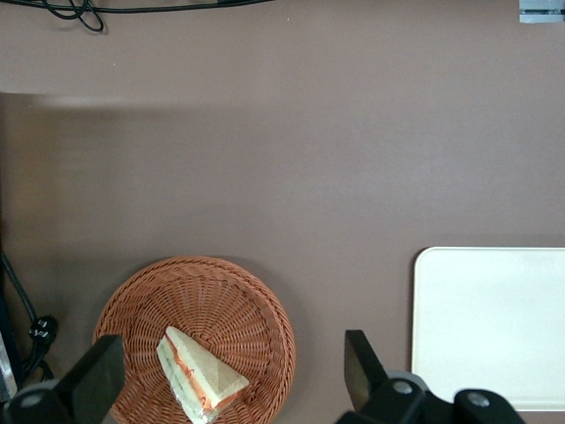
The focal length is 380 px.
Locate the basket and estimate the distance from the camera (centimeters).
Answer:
(256, 311), 58.8 centimeters

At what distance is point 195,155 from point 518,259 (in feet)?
1.77

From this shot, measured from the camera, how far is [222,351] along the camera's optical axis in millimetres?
589

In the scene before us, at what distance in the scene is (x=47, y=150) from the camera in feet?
1.93

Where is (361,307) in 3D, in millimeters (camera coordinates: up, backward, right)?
(-153, -604, 126)

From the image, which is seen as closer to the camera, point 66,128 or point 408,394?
point 408,394

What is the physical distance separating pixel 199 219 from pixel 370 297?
297 mm

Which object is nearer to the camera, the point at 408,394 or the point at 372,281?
the point at 408,394

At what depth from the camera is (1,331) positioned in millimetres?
553

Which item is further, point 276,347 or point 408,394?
point 276,347

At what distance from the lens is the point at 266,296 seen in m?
0.55

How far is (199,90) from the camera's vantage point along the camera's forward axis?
58.7cm

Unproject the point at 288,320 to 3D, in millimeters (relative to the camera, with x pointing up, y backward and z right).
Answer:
(-157, -549, 8)

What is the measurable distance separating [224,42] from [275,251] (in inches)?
13.14

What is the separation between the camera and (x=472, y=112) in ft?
1.95

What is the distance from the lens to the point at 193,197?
59.4 cm

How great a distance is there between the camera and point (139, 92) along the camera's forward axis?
0.59 meters

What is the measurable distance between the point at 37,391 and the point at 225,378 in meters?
0.47
